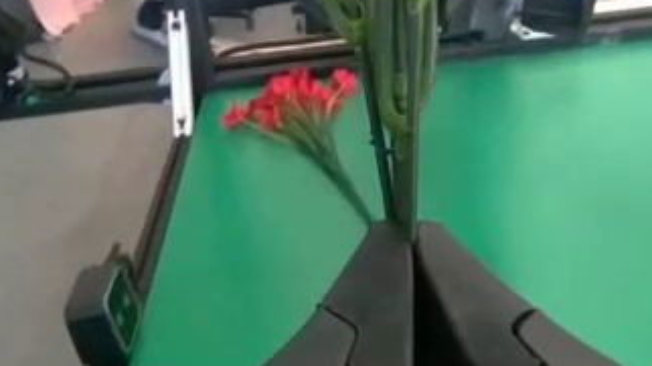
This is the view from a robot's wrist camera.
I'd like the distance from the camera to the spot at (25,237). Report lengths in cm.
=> 217.0 centimetres
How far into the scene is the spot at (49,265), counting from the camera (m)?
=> 2.001 metres
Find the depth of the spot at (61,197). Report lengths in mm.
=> 2376 millimetres
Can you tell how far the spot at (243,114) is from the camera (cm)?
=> 70.3 centimetres
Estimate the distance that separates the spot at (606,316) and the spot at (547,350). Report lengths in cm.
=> 38.0 centimetres
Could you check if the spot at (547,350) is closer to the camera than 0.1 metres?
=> Yes
